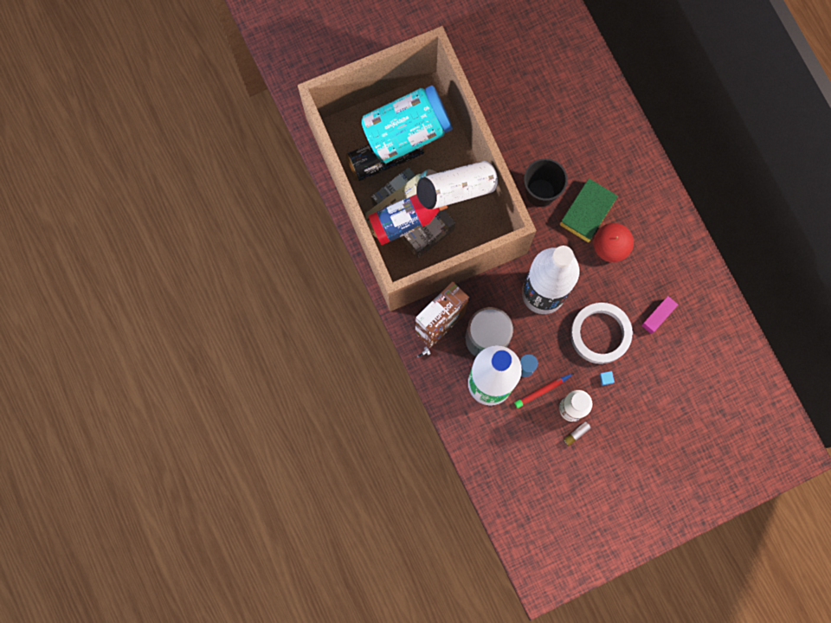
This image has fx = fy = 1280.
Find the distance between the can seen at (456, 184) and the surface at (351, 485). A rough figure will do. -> 114 centimeters
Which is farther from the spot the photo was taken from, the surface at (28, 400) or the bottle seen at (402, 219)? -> the surface at (28, 400)
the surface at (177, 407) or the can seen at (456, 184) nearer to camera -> the can seen at (456, 184)
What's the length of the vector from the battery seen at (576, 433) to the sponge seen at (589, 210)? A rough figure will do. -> 39 centimeters
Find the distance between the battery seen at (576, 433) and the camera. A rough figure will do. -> 216 centimeters
